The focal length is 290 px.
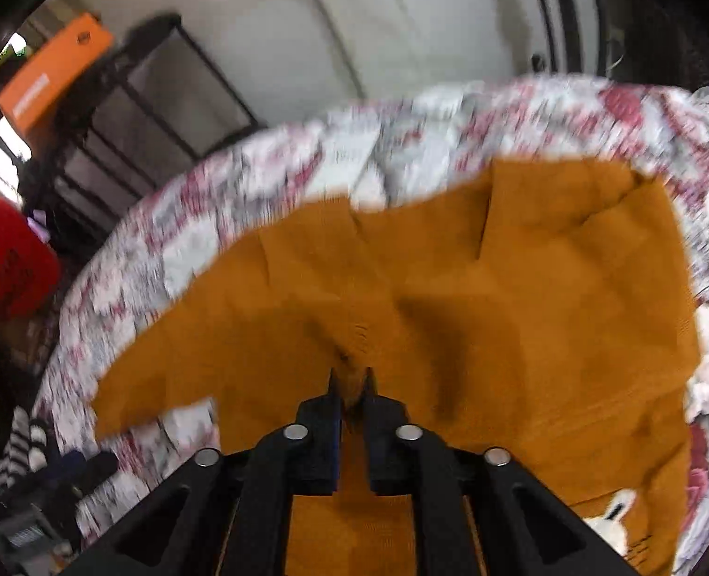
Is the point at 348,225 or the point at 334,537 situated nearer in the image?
the point at 334,537

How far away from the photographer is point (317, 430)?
79mm

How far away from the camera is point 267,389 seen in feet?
0.59

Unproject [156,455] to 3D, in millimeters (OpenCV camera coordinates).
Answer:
(-202, 169, 203)

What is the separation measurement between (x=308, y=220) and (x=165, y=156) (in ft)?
3.10

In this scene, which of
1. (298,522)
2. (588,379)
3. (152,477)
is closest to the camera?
(588,379)

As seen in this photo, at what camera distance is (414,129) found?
0.21 m

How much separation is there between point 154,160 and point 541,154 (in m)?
1.12

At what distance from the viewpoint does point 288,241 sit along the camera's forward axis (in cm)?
21.1

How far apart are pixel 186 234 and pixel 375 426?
0.32 meters

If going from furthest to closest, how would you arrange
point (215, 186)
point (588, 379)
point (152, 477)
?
point (215, 186), point (152, 477), point (588, 379)

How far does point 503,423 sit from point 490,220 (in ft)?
0.37

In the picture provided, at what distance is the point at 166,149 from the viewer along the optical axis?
29.36 inches

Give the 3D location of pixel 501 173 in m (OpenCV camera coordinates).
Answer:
(0.094, -0.074, 0.156)

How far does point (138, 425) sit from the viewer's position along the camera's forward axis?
0.732ft

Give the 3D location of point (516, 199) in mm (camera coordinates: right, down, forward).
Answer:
(96, -54, 146)

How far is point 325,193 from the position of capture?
0.23m

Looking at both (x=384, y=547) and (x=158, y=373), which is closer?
(x=384, y=547)

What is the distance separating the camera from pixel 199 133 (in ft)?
2.34

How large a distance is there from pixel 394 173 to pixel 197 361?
222 millimetres

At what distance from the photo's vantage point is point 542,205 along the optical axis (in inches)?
5.47

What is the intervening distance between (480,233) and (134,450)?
1.294ft
